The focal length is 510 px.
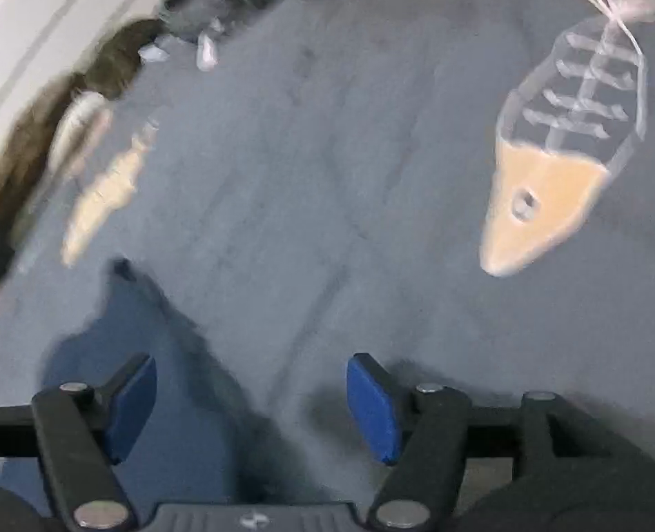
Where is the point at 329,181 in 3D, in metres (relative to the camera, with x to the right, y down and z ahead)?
(0.001, -0.041, 0.250)

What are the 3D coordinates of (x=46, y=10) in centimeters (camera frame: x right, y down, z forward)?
(-89.0, -83.7, 134.2)

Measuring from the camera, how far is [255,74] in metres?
0.425

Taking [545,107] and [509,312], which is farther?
[545,107]

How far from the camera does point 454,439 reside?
0.079 metres

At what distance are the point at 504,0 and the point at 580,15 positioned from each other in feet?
0.170

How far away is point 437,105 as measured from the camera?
0.211 meters

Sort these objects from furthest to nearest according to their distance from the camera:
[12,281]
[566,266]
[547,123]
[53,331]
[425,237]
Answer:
[12,281], [53,331], [425,237], [547,123], [566,266]

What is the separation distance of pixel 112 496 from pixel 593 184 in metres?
0.142

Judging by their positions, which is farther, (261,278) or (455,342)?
(261,278)

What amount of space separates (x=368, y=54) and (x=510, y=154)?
149 millimetres

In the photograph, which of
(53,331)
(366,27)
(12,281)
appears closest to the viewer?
(366,27)

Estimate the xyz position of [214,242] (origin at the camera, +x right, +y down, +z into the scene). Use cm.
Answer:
(-7.0, -1.4, 31.4)

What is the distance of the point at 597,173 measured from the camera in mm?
136

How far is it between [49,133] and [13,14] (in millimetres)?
515

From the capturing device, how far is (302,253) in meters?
0.236

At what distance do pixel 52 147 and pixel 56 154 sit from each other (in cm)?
3.5

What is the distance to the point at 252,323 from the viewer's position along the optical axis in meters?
0.238

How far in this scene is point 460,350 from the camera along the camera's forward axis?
0.483 ft

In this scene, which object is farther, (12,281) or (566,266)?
(12,281)

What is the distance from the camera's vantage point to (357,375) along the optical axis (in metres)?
0.120

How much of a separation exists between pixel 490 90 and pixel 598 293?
102 millimetres

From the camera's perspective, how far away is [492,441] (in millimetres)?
88
